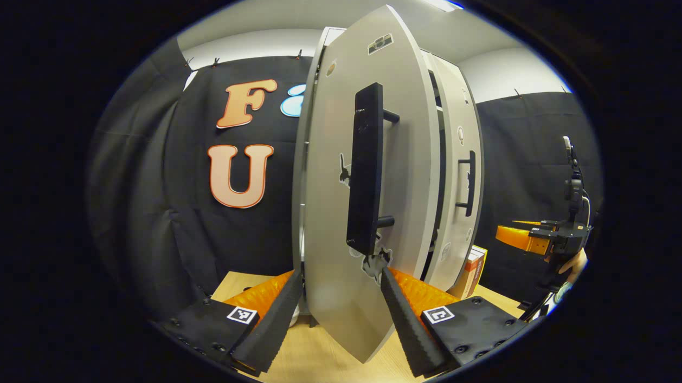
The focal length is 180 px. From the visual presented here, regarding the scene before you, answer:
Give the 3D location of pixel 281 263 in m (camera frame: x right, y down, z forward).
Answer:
(-0.322, 0.439, 0.828)

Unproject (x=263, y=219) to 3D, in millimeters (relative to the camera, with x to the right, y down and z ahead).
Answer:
(-378, 155, 773)

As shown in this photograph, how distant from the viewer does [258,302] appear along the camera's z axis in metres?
0.09

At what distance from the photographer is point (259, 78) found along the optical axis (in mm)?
680

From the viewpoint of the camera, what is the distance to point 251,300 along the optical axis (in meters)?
0.09

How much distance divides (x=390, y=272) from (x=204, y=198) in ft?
3.08

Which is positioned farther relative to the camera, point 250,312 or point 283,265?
point 283,265

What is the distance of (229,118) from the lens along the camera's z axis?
2.203ft

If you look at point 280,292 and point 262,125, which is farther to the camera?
point 262,125

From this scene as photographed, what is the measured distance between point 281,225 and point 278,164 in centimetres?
33.2

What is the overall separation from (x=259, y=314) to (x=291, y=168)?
74.2 centimetres

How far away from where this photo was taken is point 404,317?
0.237 ft

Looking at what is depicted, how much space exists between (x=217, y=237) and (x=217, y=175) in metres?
0.38

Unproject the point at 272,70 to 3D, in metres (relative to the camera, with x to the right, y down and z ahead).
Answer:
(-0.385, -0.781, 0.693)

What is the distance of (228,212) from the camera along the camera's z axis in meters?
0.73

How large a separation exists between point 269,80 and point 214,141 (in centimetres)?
46.3

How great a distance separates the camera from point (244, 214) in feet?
2.46

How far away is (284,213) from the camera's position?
2.585 feet

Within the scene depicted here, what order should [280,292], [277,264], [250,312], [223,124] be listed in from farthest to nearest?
[277,264], [223,124], [280,292], [250,312]

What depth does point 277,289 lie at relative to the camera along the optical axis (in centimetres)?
11.0

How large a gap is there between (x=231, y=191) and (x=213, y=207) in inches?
6.19

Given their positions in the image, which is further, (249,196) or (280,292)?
(249,196)

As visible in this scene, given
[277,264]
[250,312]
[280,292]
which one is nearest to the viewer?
[250,312]
